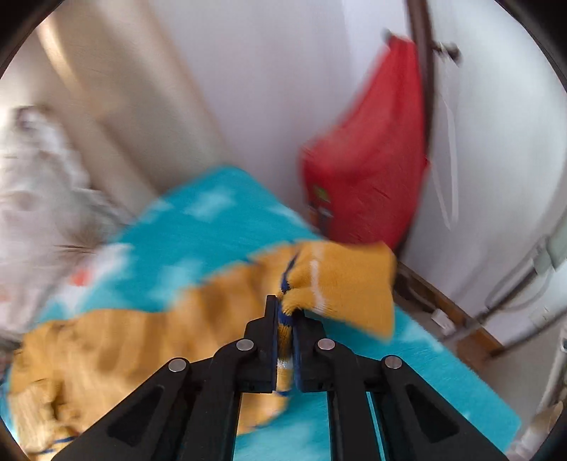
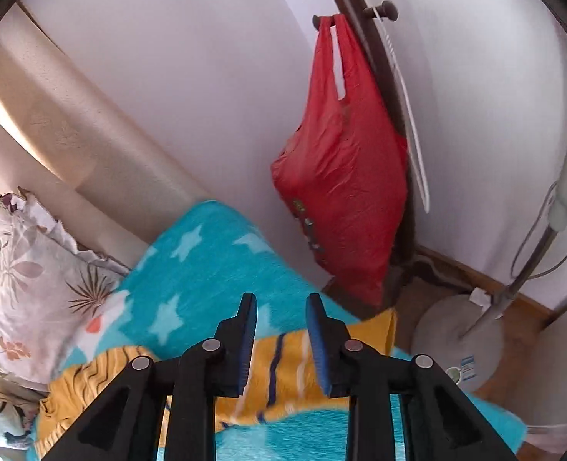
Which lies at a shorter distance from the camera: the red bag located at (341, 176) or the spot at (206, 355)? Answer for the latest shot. The spot at (206, 355), I think.
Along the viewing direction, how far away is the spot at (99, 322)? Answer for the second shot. Approximately 26.9 cm.
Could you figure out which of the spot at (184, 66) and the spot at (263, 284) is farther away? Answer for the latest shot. That would be the spot at (184, 66).
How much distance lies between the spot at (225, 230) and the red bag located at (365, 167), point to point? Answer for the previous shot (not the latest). Approximately 22.9 cm.
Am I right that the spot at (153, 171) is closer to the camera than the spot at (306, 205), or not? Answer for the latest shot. yes
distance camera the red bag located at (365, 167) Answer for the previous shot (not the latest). I'd estimate 29.9 cm.
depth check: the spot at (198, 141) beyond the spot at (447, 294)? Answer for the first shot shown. no
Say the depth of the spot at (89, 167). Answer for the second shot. 25.3 cm from the camera.
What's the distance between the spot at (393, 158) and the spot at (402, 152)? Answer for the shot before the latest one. Around 2.1 cm.
